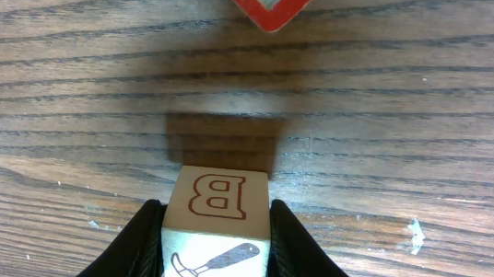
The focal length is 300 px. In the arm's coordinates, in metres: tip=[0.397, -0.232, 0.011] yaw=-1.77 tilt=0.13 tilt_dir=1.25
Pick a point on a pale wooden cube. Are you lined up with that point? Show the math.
Pale wooden cube: pixel (217, 227)
Spot straight below the gripper: (203, 217)
Error right in the picture ~ 0.005 m
Error up in the picture ~ 0.009 m, after correcting for the viewing angle (in raw pixels, the point is below the landing spot)
Picture right, in the arm's axes = (cos(yaw), sin(yaw)) = (cos(-1.77), sin(-1.77)) = (-0.198, -0.980)
Picture up, in the arm's axes = (-sin(yaw), cos(yaw)) = (0.980, -0.198)
Move = error right * picture right + error up * picture up = 0.005 * (-0.198, -0.980) + 0.009 * (0.980, -0.198) = (0.008, -0.007) m
Goal = tip + move = (0.397, -0.232) + (0.008, -0.007) = (0.405, -0.239) m
Distance to move = sqrt(0.008**2 + (-0.007)**2) = 0.011 m
Lined up (within 0.02 m)? 0.011 < 0.02, so yes
